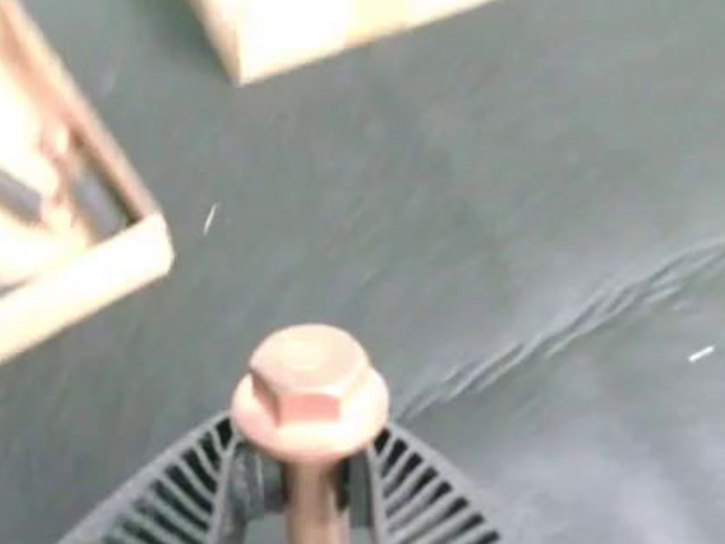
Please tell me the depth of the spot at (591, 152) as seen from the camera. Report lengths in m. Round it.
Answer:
0.42 m.
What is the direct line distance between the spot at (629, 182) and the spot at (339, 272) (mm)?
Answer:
163 mm.
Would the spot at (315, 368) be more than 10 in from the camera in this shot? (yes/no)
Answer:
No.
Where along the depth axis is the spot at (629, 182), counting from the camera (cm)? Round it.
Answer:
41 cm.
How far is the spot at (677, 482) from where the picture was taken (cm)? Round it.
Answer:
35 cm.
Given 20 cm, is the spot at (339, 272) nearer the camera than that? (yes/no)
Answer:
No.
